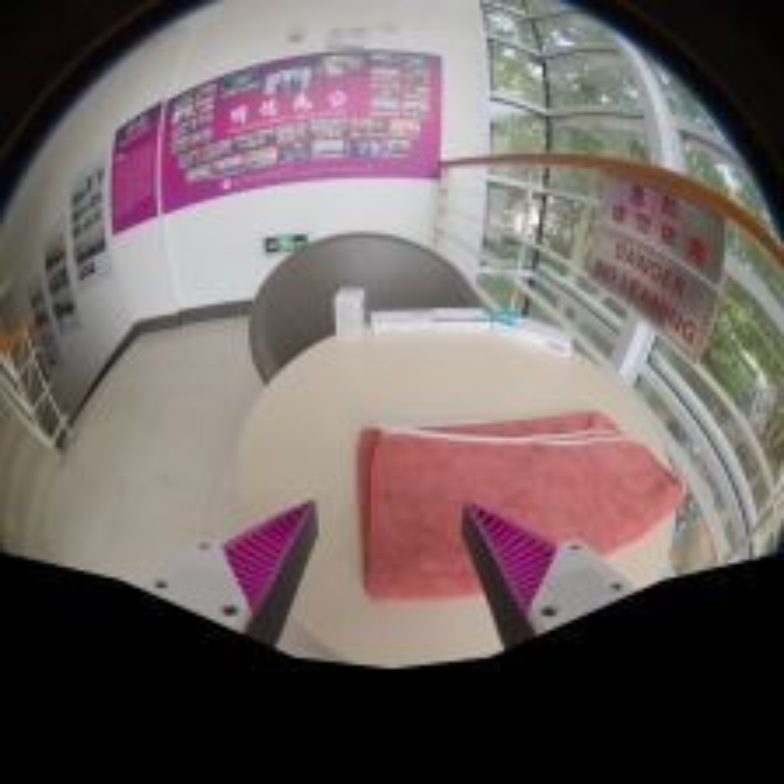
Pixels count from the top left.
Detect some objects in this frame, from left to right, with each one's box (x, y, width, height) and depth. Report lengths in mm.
- gray chair: [248, 234, 232, 148], 966 mm
- green exit sign: [266, 234, 42, 22], 2018 mm
- small white box: [336, 287, 28, 53], 464 mm
- red towel: [357, 413, 329, 185], 266 mm
- small white box: [371, 308, 63, 24], 521 mm
- small white box: [434, 308, 56, 24], 527 mm
- small white box: [494, 315, 80, 42], 517 mm

